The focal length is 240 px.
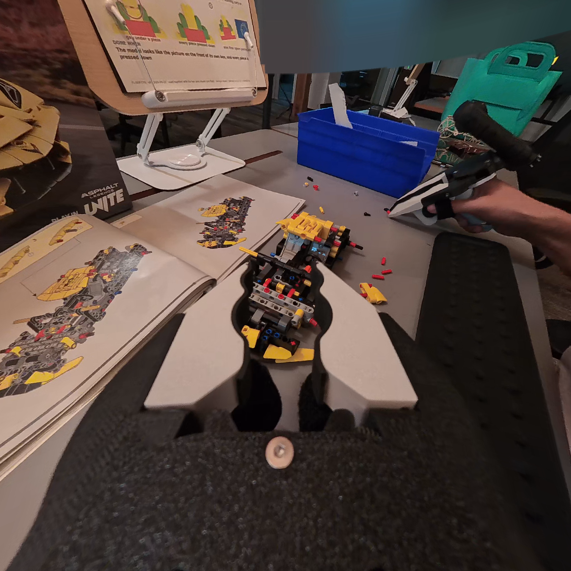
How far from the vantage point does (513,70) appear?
0.913 m

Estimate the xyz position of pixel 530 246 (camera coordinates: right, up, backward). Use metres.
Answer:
(0.444, 0.072, -0.435)

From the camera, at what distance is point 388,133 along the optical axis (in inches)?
24.65

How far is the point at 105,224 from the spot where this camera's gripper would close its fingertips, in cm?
26.2

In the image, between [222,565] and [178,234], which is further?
[178,234]

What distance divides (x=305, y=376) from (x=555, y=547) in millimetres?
168

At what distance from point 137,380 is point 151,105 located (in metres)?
0.398

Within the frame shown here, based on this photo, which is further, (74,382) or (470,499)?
(74,382)

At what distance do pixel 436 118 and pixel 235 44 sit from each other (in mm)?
2600

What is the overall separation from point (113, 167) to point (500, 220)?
55.4 cm

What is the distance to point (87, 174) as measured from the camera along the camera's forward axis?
29.8 cm

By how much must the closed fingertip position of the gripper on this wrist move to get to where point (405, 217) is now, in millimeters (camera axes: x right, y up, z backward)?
(230, 116, -308)

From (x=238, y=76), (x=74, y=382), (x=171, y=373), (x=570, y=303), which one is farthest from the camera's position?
(x=570, y=303)

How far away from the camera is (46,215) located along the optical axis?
0.913ft

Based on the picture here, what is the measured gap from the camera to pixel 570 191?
88.5 centimetres

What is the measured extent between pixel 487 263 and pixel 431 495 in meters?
0.400

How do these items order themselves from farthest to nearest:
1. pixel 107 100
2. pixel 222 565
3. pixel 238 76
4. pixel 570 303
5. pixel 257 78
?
pixel 570 303 > pixel 257 78 > pixel 238 76 > pixel 107 100 > pixel 222 565

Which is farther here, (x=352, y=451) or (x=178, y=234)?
(x=178, y=234)

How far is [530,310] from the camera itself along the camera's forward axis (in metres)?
0.312

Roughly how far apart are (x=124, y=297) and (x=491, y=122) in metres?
0.495

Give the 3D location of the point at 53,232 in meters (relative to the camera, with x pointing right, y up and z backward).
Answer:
(-0.257, 0.059, -0.266)

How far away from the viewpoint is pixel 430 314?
0.874 ft

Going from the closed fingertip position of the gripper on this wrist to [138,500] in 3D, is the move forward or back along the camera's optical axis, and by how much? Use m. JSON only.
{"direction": "back", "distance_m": 0.110}

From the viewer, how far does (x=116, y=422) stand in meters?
0.058

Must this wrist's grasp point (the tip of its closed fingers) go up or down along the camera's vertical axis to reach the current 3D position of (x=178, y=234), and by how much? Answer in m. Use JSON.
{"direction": "up", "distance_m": 0.054}

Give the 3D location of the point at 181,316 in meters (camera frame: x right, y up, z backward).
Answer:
(-0.040, -0.012, -0.091)

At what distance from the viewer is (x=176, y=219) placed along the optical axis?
1.158 ft
